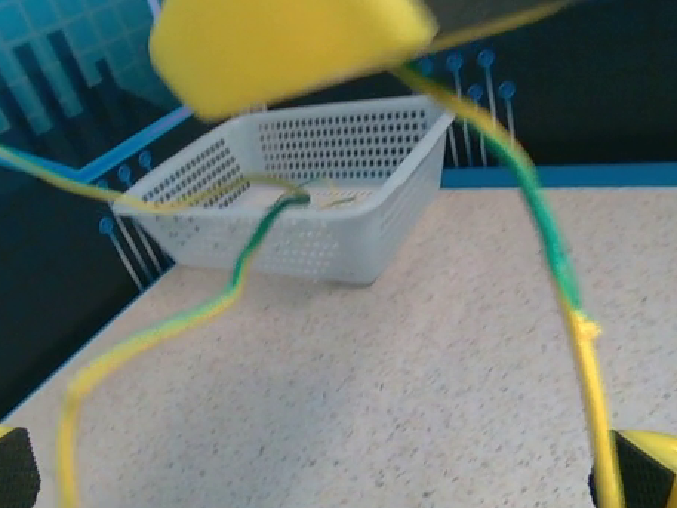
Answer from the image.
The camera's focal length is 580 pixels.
Between pixel (142, 172) and pixel (363, 12), the one closer to the camera is pixel (363, 12).
Pixel (245, 378) and pixel (657, 381) are 31.1 cm apart.
A string stretched from pixel (135, 107) to pixel (292, 14) would measure 67.4 cm.
Between pixel (657, 381) and pixel (292, 14), the one more in the foreground is pixel (292, 14).
Seen from the camera, of pixel (245, 378) and pixel (89, 108) the further one is pixel (89, 108).
The range from the camera to pixel (135, 107) is 68.4 cm.
Between pixel (89, 108) and pixel (363, 12), the distance is 64.3 cm.
